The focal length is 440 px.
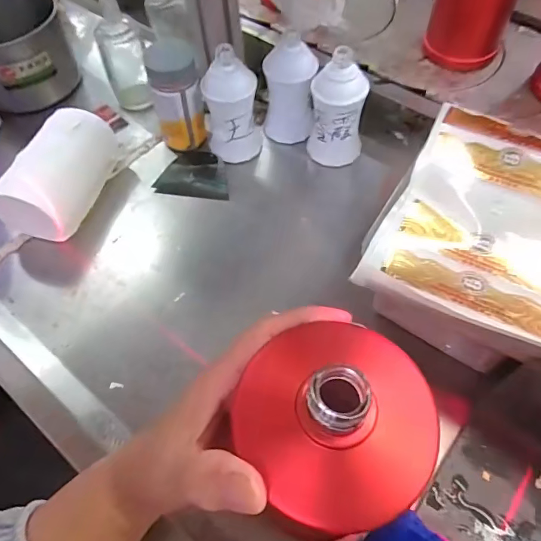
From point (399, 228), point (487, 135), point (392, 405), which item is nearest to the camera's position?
point (392, 405)

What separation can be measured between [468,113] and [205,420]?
0.406 m

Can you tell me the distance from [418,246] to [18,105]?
1.683ft

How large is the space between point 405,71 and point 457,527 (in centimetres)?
48.0

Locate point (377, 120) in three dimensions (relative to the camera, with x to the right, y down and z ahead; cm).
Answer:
(12.9, -18.0, 53.7)

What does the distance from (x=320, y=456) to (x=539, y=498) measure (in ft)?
0.701

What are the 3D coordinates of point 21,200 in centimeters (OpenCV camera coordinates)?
(-23.2, -6.5, 41.2)

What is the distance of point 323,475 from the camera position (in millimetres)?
192

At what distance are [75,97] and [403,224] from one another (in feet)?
1.555

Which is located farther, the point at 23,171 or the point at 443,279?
the point at 23,171

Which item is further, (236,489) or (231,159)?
(231,159)

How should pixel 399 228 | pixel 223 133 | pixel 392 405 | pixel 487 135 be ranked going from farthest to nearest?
pixel 223 133
pixel 487 135
pixel 399 228
pixel 392 405

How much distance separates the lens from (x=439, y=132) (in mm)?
428

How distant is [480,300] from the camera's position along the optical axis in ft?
1.103

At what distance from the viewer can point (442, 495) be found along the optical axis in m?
0.311

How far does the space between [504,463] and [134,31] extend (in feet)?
1.817

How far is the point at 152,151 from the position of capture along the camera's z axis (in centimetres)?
52.3

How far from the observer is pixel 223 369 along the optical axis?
23.1 cm

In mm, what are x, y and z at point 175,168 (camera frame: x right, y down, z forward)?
(-106, -114, 494)

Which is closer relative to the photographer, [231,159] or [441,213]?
[441,213]

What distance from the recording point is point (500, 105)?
0.502 meters

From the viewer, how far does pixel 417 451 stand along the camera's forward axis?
7.46 inches

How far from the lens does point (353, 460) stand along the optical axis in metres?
0.194
